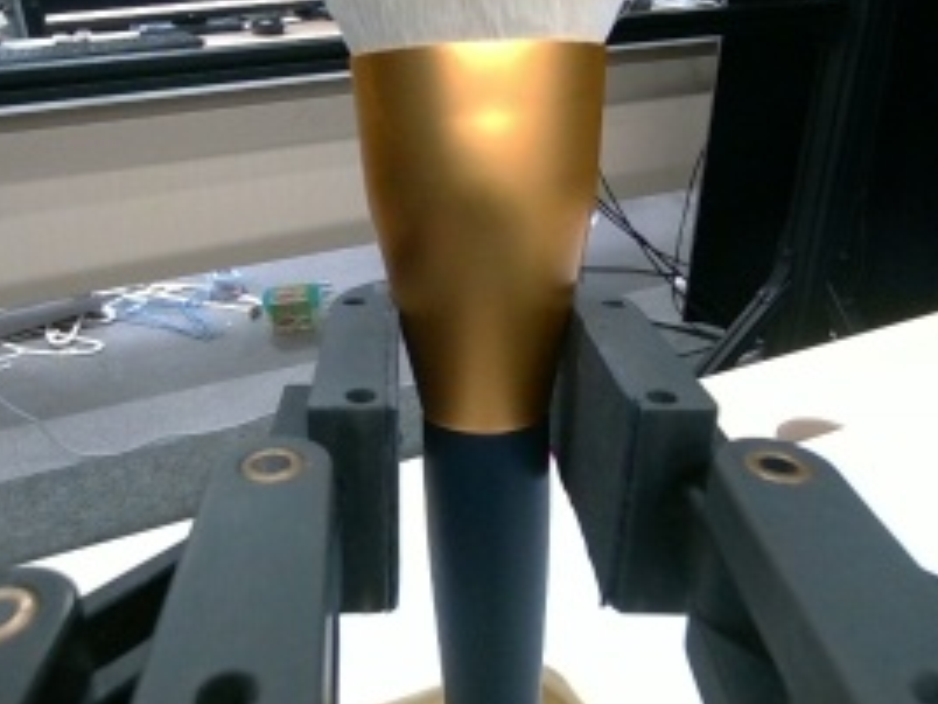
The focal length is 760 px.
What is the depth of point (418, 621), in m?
0.311
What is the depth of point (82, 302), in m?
2.067
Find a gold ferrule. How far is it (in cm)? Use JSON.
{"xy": [481, 110], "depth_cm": 7.1}
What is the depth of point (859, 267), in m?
1.317
